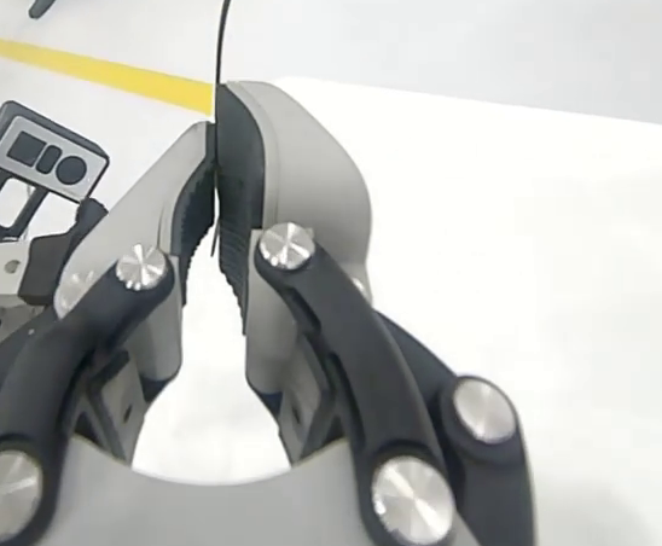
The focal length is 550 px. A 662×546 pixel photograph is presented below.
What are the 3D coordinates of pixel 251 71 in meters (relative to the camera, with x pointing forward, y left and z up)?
(1.537, 0.236, 0.604)

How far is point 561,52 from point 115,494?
52.54 inches

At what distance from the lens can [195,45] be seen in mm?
1673

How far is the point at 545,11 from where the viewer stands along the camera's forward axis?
122.8 cm

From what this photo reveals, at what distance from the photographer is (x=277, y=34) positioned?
5.042 feet

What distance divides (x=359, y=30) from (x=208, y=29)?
57.6cm

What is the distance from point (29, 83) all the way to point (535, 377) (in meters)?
2.36

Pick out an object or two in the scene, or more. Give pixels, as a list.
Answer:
- zip tie [225, 27]

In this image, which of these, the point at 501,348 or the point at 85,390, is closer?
the point at 85,390

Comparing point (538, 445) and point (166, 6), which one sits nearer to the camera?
point (538, 445)

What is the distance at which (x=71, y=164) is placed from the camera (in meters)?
0.28

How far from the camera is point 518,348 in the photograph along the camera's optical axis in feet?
1.34

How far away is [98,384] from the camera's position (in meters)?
0.08

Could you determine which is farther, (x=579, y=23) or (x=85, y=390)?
(x=579, y=23)

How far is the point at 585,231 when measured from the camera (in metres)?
0.41

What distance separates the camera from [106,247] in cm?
8.7

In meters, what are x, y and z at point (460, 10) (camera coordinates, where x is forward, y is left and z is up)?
(1.310, -0.325, 0.653)

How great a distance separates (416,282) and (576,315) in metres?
0.10
